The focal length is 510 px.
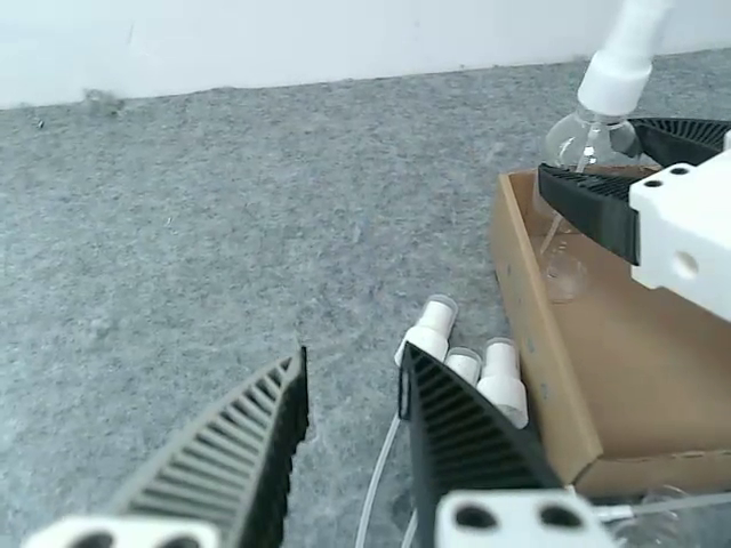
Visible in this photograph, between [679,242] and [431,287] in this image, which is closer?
[679,242]

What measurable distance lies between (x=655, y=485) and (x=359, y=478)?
0.13m

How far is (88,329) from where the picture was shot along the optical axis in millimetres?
324

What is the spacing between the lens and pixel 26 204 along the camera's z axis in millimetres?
402

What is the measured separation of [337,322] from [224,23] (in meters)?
0.32

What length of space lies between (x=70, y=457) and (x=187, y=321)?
9.6 centimetres

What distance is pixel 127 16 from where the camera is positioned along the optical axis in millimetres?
462

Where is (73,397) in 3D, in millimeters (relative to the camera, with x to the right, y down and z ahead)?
(-166, 68, 295)

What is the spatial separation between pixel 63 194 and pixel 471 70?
368 mm

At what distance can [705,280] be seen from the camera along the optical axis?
6.78 inches

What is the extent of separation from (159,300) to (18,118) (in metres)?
0.28

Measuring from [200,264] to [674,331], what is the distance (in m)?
0.30

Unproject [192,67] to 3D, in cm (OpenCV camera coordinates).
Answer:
(-16.6, -20.4, 50.1)

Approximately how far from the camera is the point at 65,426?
0.935ft

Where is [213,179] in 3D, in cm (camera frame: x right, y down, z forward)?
(-12.0, -7.8, 40.8)

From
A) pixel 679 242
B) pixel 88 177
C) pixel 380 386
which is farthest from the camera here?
pixel 88 177

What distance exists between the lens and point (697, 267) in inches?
6.88

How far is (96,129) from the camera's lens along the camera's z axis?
0.46 m

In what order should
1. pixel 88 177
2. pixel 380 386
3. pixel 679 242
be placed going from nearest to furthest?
pixel 679 242
pixel 380 386
pixel 88 177

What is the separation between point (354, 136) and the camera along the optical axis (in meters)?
0.43

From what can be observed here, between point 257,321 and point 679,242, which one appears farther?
point 257,321

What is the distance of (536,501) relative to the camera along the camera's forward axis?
0.08 meters

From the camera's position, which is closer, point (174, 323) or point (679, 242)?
point (679, 242)
